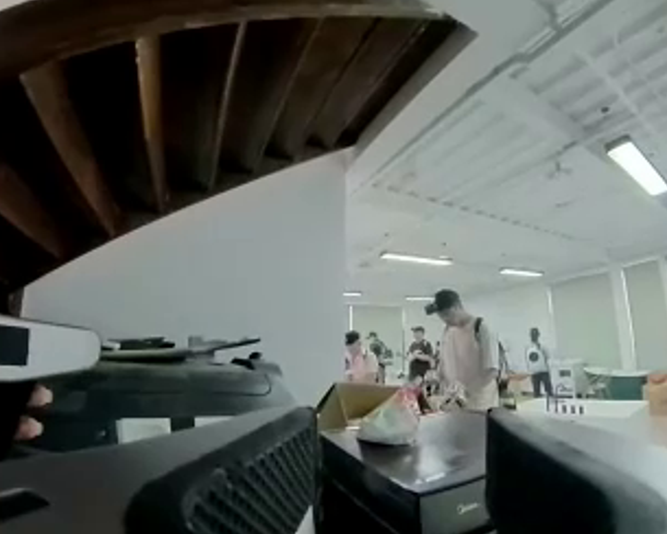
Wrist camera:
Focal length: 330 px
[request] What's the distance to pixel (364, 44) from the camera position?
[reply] 121.4 centimetres, roughly.
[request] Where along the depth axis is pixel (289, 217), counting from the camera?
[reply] It's roughly 218.9 centimetres from the lens.
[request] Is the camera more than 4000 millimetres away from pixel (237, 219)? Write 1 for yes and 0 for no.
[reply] 0
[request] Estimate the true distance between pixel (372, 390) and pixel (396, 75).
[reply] 176.5 centimetres or so.
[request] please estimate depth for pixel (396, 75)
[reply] Roughly 173.6 centimetres from the viewpoint.
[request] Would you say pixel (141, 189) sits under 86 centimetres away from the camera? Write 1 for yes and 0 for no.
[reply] 0
